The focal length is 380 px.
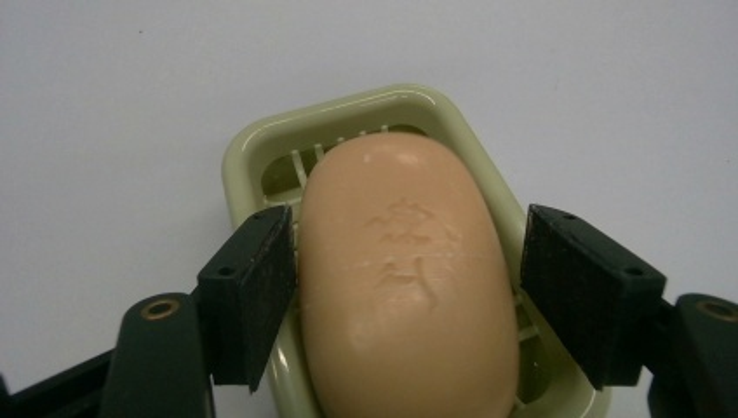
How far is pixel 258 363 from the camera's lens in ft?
0.23

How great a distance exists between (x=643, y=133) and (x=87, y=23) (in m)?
0.28

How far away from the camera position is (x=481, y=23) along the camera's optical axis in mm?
201

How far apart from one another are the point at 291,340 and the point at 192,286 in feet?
0.23

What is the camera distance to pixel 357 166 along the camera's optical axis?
9.2 centimetres

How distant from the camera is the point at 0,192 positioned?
151mm

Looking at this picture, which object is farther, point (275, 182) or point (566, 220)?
point (275, 182)

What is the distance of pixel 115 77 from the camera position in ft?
0.59

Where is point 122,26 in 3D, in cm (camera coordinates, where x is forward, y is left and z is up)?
(19.6, 12.9, 9.5)

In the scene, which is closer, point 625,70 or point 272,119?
point 272,119

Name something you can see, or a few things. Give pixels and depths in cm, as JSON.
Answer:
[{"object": "soap", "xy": [404, 281], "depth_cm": 7.5}]

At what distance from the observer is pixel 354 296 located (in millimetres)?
75

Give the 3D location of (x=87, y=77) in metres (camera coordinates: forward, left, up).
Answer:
(0.180, 0.135, 0.063)

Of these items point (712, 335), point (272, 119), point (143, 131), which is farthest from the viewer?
point (143, 131)

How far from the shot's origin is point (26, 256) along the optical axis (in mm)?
140

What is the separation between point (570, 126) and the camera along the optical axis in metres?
0.17

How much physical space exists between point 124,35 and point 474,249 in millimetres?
211

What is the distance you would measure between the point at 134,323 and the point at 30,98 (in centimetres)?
17.8
